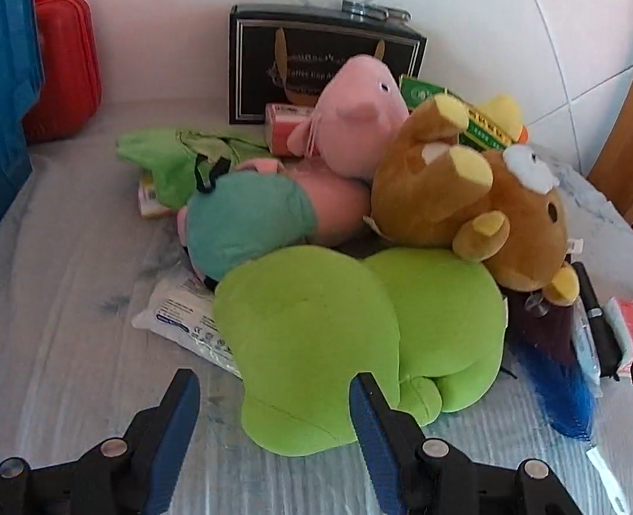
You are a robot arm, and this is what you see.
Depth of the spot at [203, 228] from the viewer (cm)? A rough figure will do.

The camera is 27 cm from the spot at [203, 228].

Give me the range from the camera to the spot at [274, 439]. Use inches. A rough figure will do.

Its depth is about 7 in.

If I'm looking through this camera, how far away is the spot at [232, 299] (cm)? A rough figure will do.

Around 21 cm.

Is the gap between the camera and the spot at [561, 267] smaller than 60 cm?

Yes

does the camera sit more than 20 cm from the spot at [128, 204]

Yes

